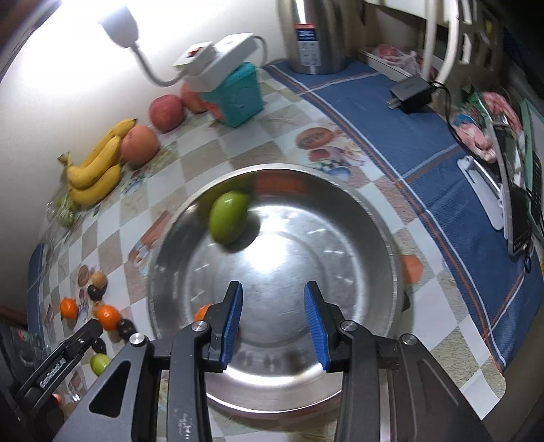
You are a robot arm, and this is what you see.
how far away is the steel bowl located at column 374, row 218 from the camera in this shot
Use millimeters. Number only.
162

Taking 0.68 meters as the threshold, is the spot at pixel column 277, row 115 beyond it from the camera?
Nope

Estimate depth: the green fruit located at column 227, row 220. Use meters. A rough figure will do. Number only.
0.20

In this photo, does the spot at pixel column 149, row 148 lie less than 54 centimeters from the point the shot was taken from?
Yep

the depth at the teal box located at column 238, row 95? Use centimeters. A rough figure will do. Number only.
24

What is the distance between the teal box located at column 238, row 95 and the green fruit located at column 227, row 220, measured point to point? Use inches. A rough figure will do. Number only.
7

